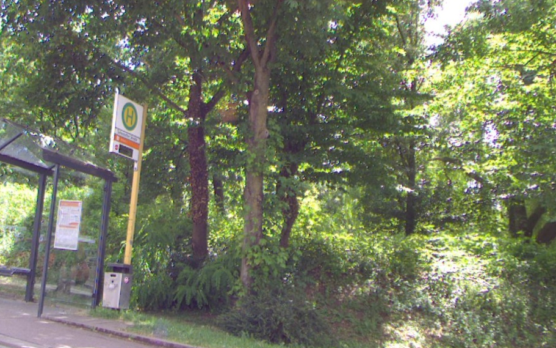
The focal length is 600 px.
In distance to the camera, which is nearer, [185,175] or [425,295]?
[425,295]

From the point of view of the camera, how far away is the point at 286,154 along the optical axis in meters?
11.1

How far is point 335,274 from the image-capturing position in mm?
13777

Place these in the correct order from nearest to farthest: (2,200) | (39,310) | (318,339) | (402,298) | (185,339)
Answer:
(185,339), (39,310), (318,339), (402,298), (2,200)

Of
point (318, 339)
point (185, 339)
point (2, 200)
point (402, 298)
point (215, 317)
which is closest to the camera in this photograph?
point (185, 339)

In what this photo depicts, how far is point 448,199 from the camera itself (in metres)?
20.8

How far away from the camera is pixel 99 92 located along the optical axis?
14113 millimetres

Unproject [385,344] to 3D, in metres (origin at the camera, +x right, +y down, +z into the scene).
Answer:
(1.88, 2.92, 11.01)

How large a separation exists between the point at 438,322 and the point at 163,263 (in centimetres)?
569

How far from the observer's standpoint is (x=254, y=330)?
9.48 metres

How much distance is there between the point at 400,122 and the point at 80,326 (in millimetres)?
6674

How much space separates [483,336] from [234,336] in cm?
455

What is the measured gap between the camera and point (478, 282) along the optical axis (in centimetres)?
1346

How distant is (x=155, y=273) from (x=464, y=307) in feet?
20.5

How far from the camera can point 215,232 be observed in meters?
16.2

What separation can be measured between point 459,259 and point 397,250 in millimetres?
1754

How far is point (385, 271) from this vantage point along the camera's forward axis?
1379 centimetres

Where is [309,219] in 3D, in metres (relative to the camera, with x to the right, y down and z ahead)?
(0.88, 1.30, 18.01)

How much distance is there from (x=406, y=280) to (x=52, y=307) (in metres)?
7.59

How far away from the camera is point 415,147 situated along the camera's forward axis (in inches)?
879

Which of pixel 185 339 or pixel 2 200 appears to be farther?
pixel 2 200

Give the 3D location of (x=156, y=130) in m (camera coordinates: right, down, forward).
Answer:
(-3.12, -1.07, 15.29)
